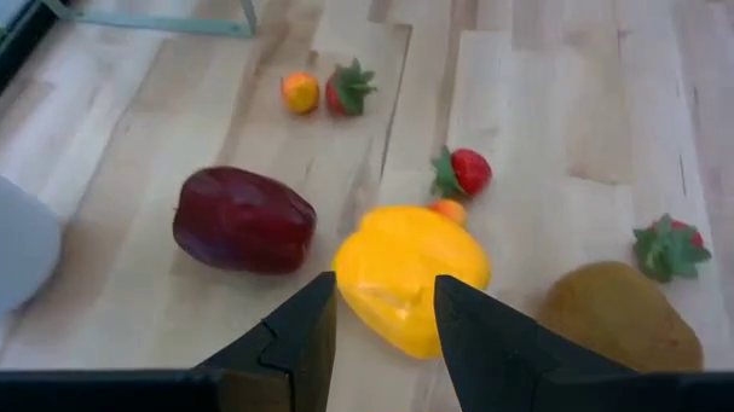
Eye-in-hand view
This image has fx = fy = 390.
1. How should the gripper move sideways to line up with the yellow pepper at (x=408, y=247): to the left or to the right?
right
2. Considering only the image's vertical axis, to reach the yellow fruit at (x=300, y=88), which way does the yellow pepper at (x=408, y=247) need to move?
up
3. Tell me if the maroon fruit at (x=243, y=224) is on the left or right side of the fingertips as seen in the image.
left
4. If the yellow fruit at (x=300, y=88) marks the destination, how far should the maroon fruit at (x=243, y=224) travel left/right, up/down and forward/back as the camera sees it? (in centimetres)
right 2.1; up 10.4; forward 8.4
5. Is the yellow pepper at (x=408, y=247) a place that the yellow fruit at (x=300, y=88) reaches by moving closer to the camera or farther from the camera?
closer
